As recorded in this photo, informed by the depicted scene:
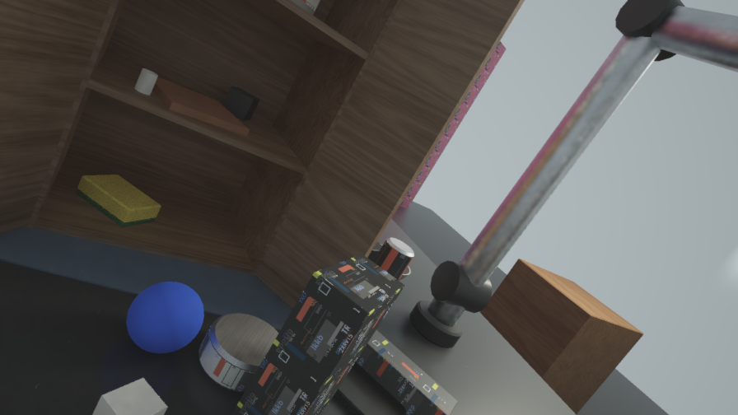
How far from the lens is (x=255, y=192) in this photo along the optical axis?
68.2cm

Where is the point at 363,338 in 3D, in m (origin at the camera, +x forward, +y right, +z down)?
(0.371, -0.005, 0.121)

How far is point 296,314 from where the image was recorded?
0.33 meters

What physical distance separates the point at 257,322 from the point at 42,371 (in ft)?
0.62

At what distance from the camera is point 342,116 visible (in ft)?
1.77

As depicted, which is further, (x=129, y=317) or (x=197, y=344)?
(x=197, y=344)

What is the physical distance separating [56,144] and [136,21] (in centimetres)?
24.6

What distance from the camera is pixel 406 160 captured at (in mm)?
501

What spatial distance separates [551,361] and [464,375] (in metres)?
1.18

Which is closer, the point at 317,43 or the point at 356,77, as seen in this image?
the point at 356,77

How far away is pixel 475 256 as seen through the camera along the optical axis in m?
0.70

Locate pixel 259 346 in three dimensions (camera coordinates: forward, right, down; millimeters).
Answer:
(419, -114, 144)

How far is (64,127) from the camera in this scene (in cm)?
41.6

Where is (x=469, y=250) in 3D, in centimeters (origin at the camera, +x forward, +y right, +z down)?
(71.7, 17.8, 7.7)

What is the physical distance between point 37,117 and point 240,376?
30.9 centimetres

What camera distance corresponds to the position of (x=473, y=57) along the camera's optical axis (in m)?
0.47

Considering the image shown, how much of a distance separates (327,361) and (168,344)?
154 mm

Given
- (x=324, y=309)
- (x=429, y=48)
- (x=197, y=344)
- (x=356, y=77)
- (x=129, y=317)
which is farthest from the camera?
(x=356, y=77)

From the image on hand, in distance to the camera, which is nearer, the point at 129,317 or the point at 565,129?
the point at 129,317

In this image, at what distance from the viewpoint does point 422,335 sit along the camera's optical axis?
0.72 m

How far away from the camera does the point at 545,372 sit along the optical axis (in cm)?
163.9

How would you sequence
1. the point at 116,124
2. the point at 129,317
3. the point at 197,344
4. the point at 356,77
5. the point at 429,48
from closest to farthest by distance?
the point at 129,317 → the point at 197,344 → the point at 429,48 → the point at 356,77 → the point at 116,124

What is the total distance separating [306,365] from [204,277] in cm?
26.3
